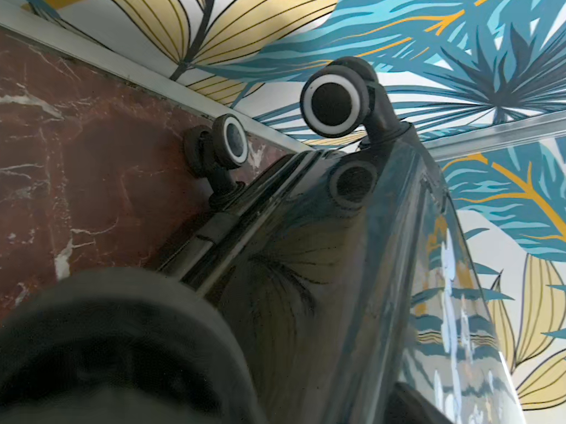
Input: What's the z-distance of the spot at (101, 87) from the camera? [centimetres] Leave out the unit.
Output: 29.1
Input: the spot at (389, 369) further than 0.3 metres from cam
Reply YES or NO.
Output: NO
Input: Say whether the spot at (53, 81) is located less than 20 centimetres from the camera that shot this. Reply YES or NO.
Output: NO
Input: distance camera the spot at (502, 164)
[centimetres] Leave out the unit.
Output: 74.2
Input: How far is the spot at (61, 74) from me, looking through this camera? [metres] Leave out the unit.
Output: 0.260
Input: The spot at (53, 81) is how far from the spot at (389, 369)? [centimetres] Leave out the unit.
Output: 28.2
